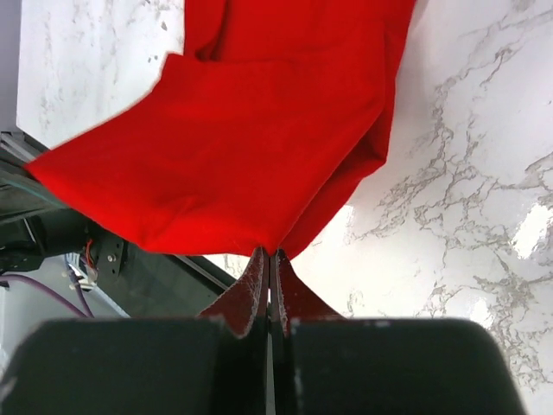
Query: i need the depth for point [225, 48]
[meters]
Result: It's about 0.308 m away.
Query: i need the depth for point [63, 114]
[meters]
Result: It's about 0.500 m away.
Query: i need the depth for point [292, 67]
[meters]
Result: It's about 0.264 m away.
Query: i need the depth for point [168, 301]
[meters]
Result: It's about 0.408 m away.
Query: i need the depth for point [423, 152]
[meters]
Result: It's about 0.239 m away.
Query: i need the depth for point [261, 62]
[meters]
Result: It's about 0.275 m away.
